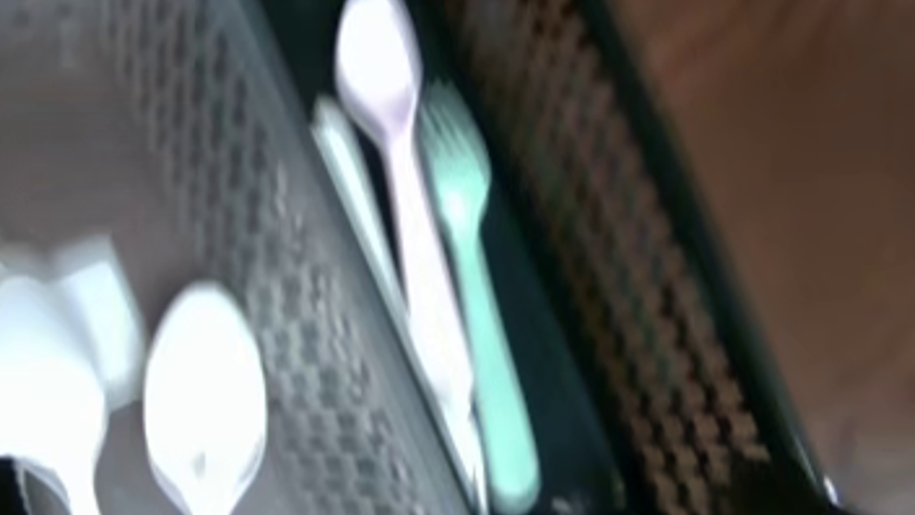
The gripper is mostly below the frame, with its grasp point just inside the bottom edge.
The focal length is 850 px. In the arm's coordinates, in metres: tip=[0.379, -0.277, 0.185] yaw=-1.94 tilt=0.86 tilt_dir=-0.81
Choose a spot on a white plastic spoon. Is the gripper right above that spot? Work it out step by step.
White plastic spoon: at (201, 399)
Spot straight below the gripper: (90, 476)
Gap right in the image ≈ 0.028 m
Gap up in the image ≈ 0.024 m
Image right, in the arm's axes = (cos(yaw), sin(yaw)) = (cos(-1.94), sin(-1.94)) = (-0.361, -0.933)
Image up, in the arm's axes = (-sin(yaw), cos(yaw)) = (0.933, -0.361)
Move = gap right × image right + gap up × image up = 0.028 × (-0.361, -0.933) + 0.024 × (0.933, -0.361) = (0.012, -0.035) m
New position = tip + move = (0.379, -0.277) + (0.012, -0.035) = (0.391, -0.312) m
Length of the move = √(0.012² + (-0.035)²) = 0.037 m
Lined up (within 0.02 m)? 0.037 ≥ 0.02, so no
